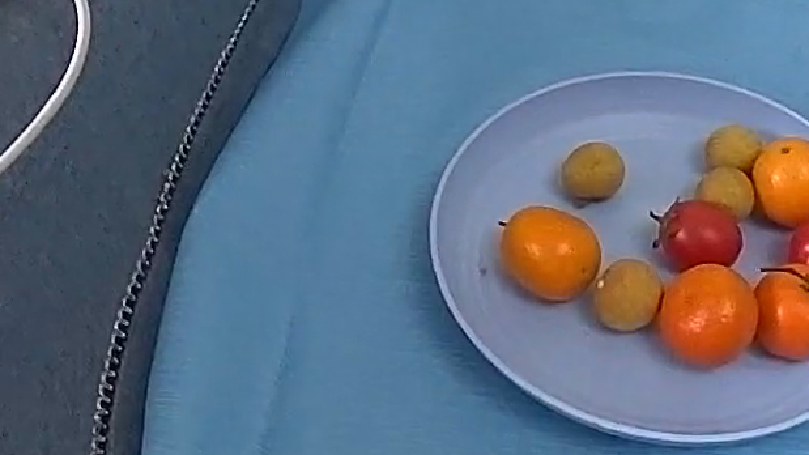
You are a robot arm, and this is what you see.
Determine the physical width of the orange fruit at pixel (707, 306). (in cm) 3.9
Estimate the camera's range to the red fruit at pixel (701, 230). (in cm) 38.0
